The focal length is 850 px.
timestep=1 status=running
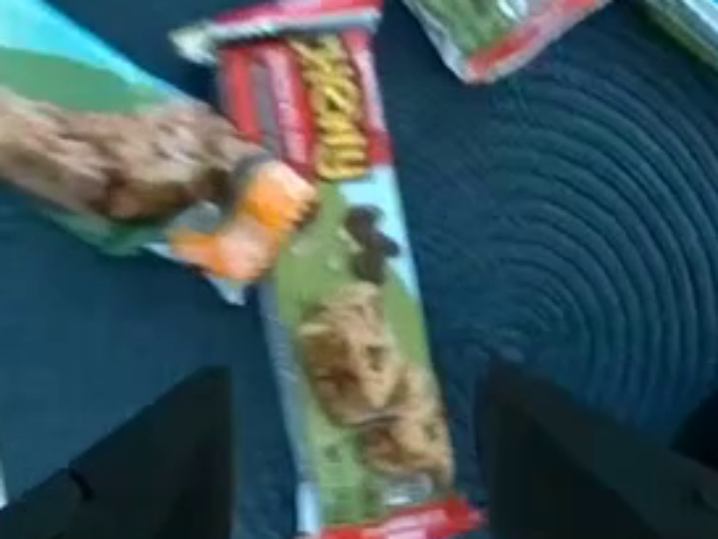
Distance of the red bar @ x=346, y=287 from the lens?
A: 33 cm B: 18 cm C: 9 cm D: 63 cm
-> B
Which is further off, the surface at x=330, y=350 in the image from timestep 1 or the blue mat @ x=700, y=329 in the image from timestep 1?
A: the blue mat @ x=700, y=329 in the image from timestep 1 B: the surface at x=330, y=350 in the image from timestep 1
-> A
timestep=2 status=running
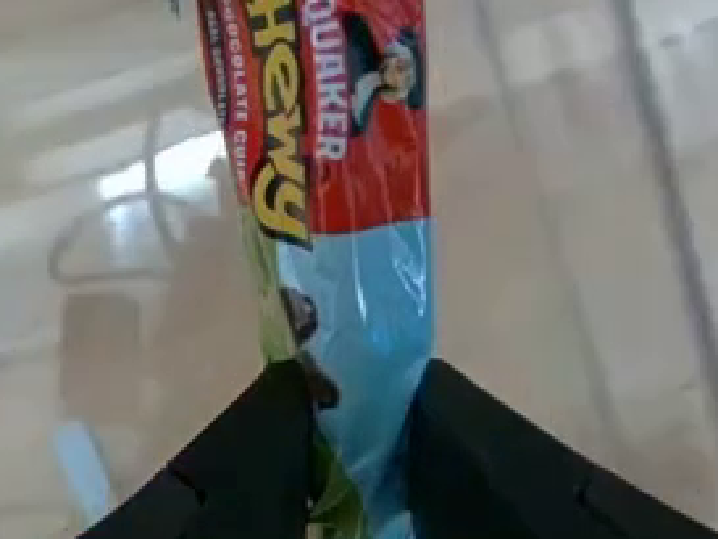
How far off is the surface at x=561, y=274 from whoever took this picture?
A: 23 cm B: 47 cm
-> A
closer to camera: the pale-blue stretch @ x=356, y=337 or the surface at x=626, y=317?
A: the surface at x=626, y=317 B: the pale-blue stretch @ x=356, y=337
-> B
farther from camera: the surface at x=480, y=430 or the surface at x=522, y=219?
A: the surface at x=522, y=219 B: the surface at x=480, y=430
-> A
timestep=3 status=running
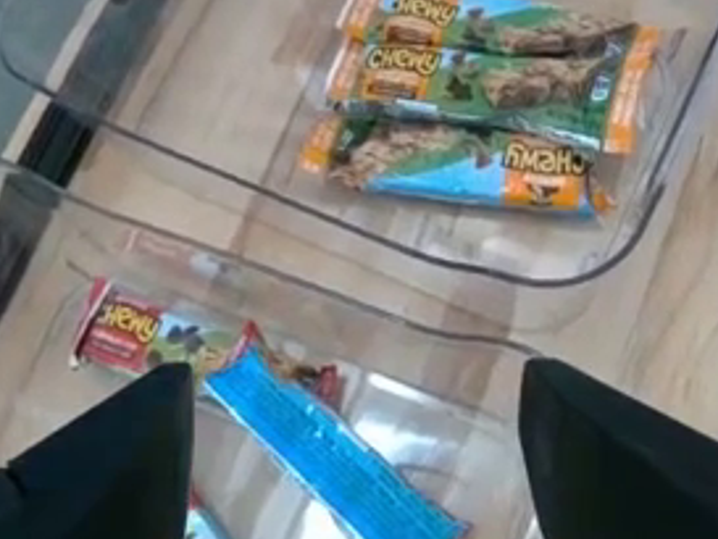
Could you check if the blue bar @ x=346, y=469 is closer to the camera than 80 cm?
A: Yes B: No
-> A
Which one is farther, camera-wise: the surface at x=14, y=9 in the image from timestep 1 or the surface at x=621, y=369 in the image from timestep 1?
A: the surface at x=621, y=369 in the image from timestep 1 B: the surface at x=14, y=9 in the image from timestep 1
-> A
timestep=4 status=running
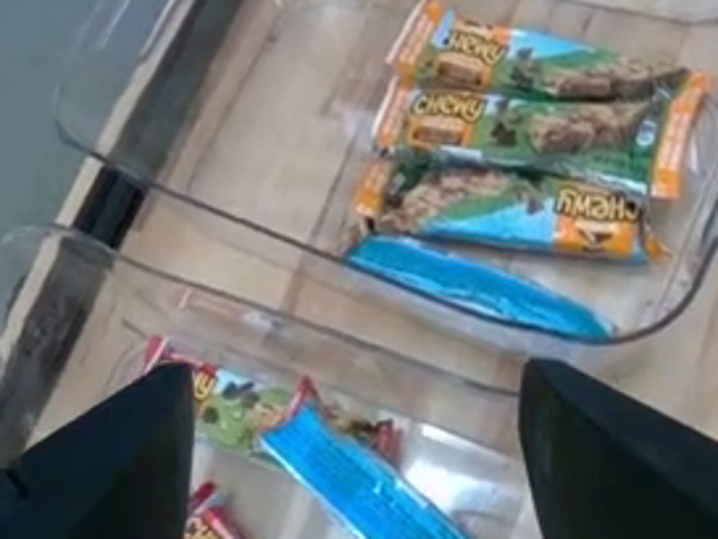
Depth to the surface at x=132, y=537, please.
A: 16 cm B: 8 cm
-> B
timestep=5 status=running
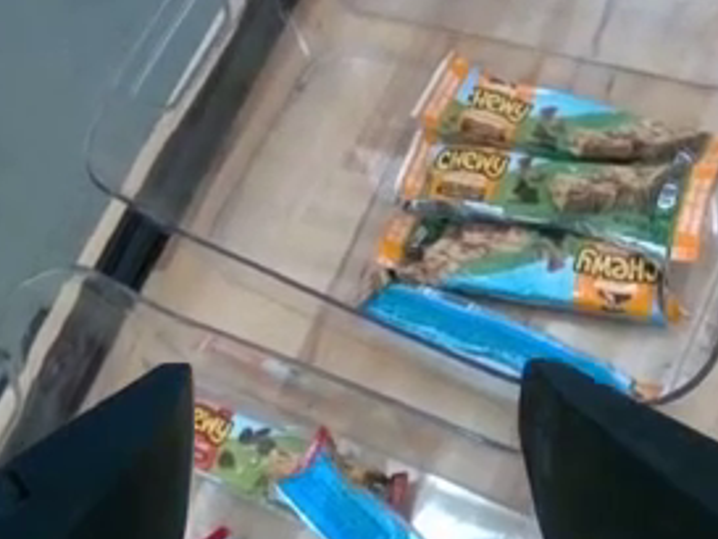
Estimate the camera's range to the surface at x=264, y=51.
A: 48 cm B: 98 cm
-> A
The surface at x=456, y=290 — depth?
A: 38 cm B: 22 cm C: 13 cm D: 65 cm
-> A
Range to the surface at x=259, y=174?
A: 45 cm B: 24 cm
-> A
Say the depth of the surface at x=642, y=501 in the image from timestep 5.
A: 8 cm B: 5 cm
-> A
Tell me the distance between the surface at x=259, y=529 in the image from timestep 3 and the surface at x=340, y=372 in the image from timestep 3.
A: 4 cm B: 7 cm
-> B
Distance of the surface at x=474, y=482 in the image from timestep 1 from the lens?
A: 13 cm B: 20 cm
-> B
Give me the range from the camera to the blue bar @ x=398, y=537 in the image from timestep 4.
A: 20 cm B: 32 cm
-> B
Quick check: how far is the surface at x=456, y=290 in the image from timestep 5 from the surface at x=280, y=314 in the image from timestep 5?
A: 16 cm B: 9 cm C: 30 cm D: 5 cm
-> B
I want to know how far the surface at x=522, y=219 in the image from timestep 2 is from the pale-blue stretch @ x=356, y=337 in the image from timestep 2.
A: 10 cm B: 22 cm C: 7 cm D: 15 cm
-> D
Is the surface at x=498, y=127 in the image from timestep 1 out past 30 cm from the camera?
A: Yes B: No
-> B
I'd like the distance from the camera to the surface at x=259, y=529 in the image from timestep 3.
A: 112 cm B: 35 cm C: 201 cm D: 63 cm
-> B
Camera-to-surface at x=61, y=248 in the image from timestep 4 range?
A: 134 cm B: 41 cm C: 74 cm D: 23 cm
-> B
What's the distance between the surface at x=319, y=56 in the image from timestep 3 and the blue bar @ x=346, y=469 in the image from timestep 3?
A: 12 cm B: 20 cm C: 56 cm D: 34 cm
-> B
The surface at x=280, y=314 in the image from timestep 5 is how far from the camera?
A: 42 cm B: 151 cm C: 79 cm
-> A
